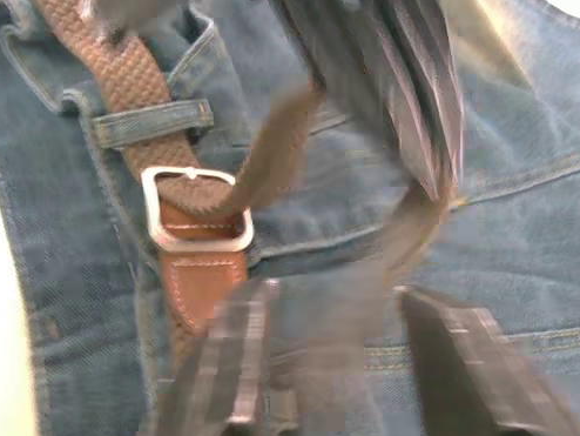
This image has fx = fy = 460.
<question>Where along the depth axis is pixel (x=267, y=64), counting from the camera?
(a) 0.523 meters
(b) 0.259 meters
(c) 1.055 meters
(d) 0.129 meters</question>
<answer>(b) 0.259 meters</answer>
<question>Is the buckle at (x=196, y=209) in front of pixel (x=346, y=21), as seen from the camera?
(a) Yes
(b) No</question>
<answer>(b) No</answer>
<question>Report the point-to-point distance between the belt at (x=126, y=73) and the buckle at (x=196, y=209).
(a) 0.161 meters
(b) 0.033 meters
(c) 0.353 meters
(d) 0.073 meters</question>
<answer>(d) 0.073 meters</answer>
